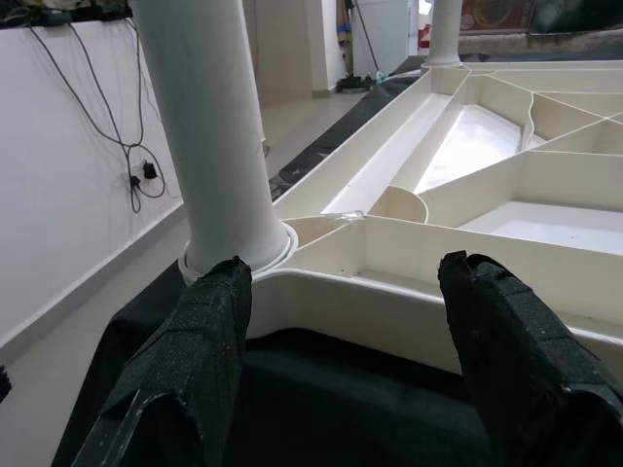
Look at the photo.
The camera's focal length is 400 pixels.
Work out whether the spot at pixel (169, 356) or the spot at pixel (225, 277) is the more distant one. spot at pixel (225, 277)
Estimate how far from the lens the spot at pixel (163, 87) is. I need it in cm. 13.8
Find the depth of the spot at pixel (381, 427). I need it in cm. 14.4
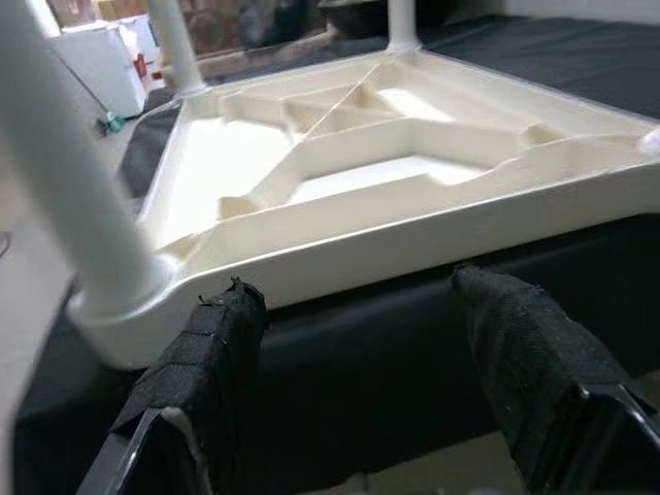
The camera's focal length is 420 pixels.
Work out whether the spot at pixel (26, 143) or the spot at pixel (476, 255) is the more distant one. spot at pixel (476, 255)
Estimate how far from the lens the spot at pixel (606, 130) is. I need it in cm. 30.2
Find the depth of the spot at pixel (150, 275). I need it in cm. 19.4
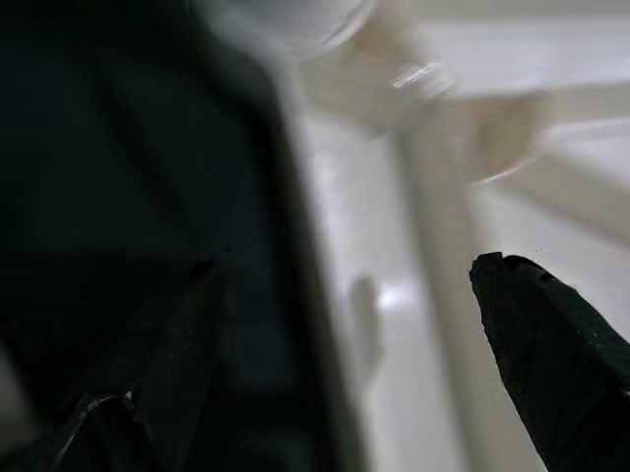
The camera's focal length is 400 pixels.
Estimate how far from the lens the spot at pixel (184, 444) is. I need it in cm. 7.4
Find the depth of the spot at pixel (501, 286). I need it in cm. 8.8
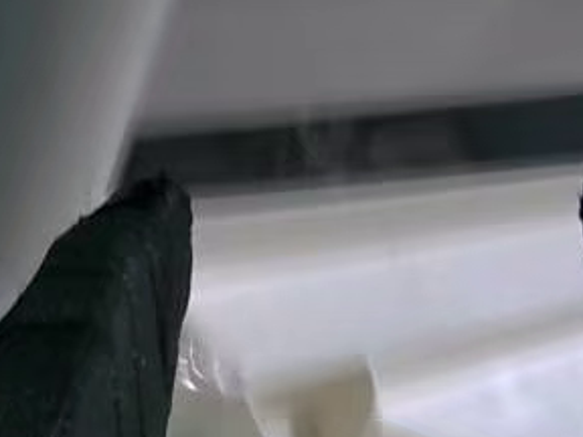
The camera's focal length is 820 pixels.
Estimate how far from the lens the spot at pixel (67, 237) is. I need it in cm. 8.8
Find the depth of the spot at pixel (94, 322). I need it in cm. 7.2
